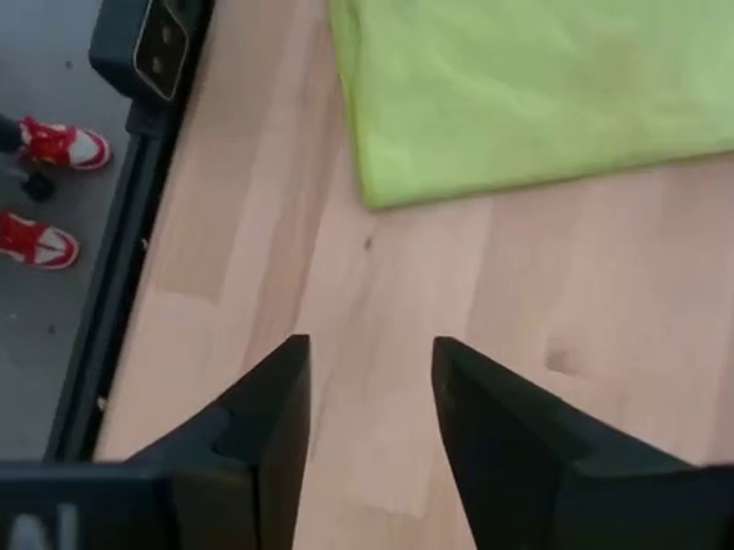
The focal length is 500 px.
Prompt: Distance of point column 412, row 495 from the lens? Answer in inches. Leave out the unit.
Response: 10.9

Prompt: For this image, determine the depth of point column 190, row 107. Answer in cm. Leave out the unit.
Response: 29.1

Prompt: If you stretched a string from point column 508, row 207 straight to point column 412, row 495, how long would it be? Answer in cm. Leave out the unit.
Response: 17.1

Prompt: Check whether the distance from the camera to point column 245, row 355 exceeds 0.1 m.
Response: Yes

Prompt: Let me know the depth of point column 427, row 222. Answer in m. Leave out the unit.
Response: 0.287

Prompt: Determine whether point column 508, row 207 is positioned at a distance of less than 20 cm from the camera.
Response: No

